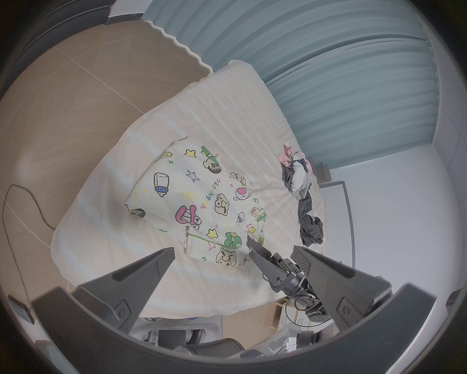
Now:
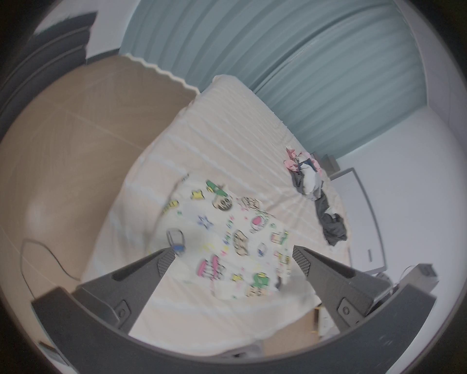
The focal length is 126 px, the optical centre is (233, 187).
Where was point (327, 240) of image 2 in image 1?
[302, 240]
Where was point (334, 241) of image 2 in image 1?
[308, 242]
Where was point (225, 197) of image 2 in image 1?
[216, 163]
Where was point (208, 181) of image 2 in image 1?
[203, 147]
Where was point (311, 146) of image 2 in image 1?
[309, 151]
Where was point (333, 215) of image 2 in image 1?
[314, 218]
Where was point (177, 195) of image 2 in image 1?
[172, 150]
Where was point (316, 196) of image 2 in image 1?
[301, 196]
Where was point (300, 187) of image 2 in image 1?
[288, 182]
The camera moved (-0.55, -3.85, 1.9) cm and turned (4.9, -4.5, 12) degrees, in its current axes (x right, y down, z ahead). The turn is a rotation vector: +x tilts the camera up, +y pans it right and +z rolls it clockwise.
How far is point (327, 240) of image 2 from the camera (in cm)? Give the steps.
In image 1: (302, 240)
Lens distortion: too large to triangulate
Depth: about 64.8 cm
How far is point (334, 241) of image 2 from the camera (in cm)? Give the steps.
In image 1: (308, 242)
Lens distortion: too large to triangulate
Depth: about 61.8 cm
